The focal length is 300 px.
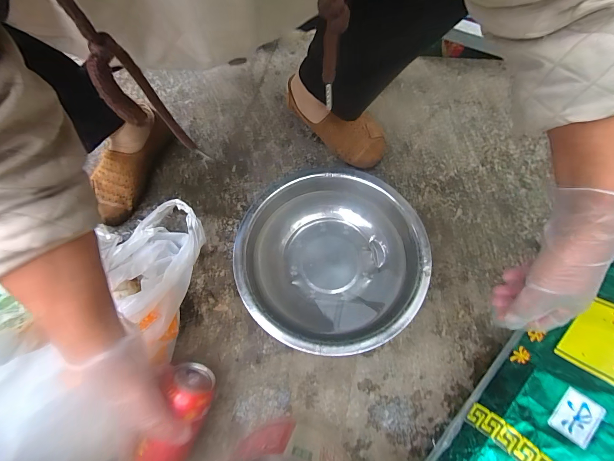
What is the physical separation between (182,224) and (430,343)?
17.85 inches

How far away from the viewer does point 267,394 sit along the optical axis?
0.43 meters

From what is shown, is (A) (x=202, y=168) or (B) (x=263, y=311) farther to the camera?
(A) (x=202, y=168)

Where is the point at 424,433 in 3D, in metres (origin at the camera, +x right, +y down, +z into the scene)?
(0.157, 0.271, 0.403)

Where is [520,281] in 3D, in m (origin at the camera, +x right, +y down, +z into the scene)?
(0.243, 0.058, 0.343)

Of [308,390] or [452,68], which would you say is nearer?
[308,390]

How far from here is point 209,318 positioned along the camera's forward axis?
470mm

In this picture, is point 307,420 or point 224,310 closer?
point 307,420

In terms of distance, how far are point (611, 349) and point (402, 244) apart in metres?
0.27

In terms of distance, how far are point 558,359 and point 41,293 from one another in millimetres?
542

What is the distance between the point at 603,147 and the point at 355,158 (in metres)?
0.34

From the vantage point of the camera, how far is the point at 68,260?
0.26 m

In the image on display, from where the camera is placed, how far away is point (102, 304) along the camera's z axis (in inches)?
11.39

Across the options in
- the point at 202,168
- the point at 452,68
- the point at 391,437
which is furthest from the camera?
the point at 452,68

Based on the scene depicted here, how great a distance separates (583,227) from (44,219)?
43.3 centimetres

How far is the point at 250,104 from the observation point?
2.116 feet

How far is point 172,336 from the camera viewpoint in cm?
42.6

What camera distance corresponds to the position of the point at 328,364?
0.44m

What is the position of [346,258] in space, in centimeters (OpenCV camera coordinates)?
(6.6, 4.6, 49.7)

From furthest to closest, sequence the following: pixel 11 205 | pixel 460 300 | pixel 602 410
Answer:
pixel 460 300 > pixel 602 410 > pixel 11 205

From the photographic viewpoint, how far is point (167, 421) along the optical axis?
0.32 m

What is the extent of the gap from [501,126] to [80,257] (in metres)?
0.72

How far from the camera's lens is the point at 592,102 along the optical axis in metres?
0.23
